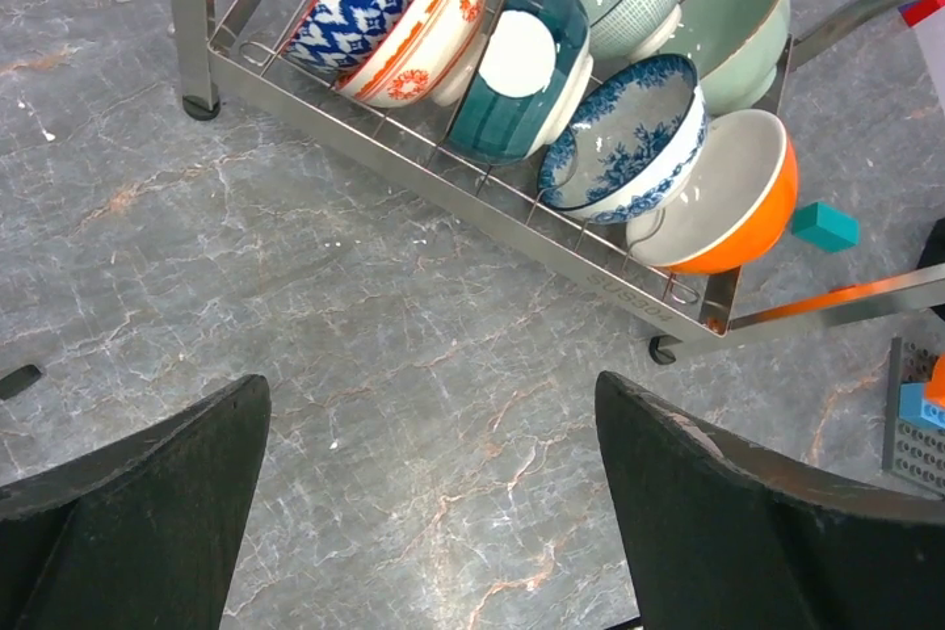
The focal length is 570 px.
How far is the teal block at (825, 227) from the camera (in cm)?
50.0
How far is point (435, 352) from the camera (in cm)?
38.8
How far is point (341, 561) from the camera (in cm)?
34.3
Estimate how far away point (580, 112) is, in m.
0.401
